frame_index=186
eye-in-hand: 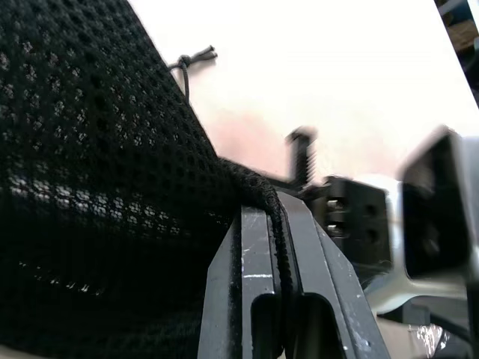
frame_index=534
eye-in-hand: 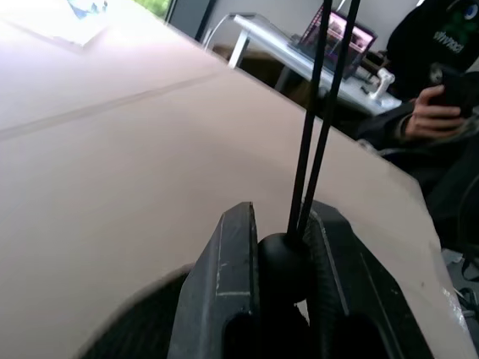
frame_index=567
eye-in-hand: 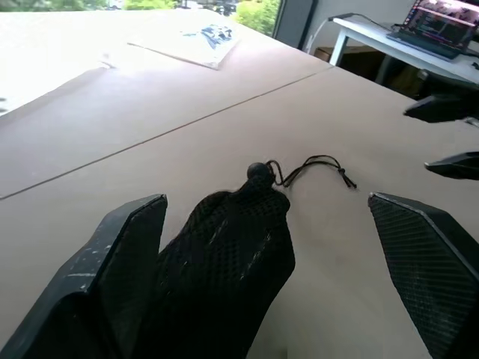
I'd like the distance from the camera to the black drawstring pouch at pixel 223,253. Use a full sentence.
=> In camera coordinates, the black drawstring pouch at pixel 223,253 has a depth of 4.5in.
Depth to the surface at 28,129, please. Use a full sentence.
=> The surface at 28,129 has a depth from the camera of 10.3in.
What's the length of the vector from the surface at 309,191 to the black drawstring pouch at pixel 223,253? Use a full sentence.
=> The actual distance between the surface at 309,191 and the black drawstring pouch at pixel 223,253 is close to 7.5in.
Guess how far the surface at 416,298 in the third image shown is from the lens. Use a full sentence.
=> From the lens, the surface at 416,298 in the third image shown is about 3.0in away.
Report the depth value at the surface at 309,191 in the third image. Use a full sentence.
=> The surface at 309,191 in the third image has a depth from the camera of 11.3in.
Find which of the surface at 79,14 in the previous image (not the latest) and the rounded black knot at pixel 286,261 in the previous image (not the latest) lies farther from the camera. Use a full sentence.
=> When the surface at 79,14 in the previous image (not the latest) and the rounded black knot at pixel 286,261 in the previous image (not the latest) are compared by camera distance, the farther is the surface at 79,14 in the previous image (not the latest).
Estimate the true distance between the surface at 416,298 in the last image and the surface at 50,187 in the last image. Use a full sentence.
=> The surface at 416,298 in the last image and the surface at 50,187 in the last image are 9.4in apart.
